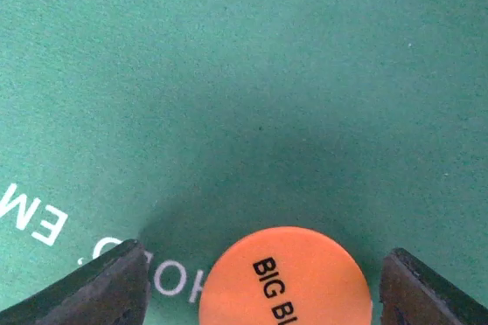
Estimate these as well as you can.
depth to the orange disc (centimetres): 9.5
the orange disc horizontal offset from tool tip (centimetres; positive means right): 0.5
